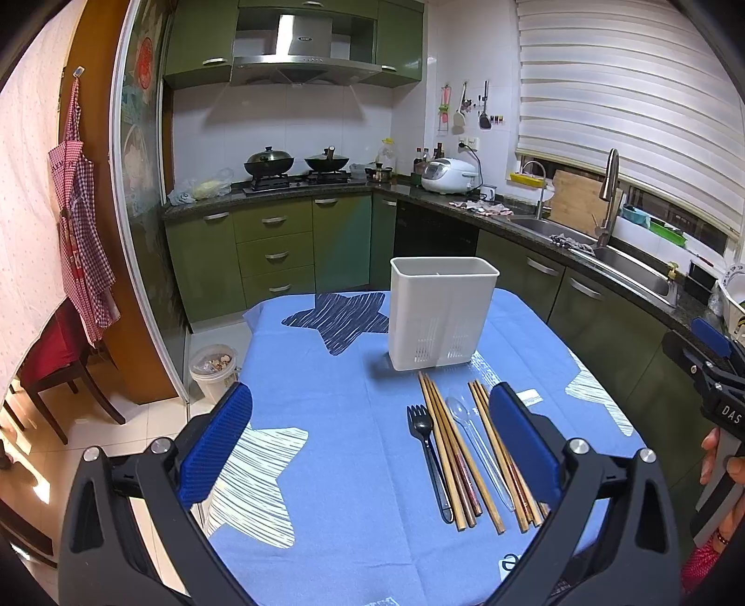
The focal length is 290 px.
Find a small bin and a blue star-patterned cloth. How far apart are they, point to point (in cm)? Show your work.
Small bin: pixel (441, 297), depth ≈ 35.6 cm
Blue star-patterned cloth: pixel (340, 318), depth ≈ 53.7 cm
Difference across the image ≈ 15.0 cm
Depth difference = 53.7 - 35.6 = 18.1 cm
Straight-line distance = √(difference across the image² + depth difference²) = √(15.0² + 18.1²) = 23.5 cm
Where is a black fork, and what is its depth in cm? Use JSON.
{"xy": [420, 422], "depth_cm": 33.1}
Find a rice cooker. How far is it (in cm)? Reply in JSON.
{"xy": [446, 175], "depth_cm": 142.5}
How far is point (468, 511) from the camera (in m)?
0.226
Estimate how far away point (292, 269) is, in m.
1.735
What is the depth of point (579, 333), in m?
0.747
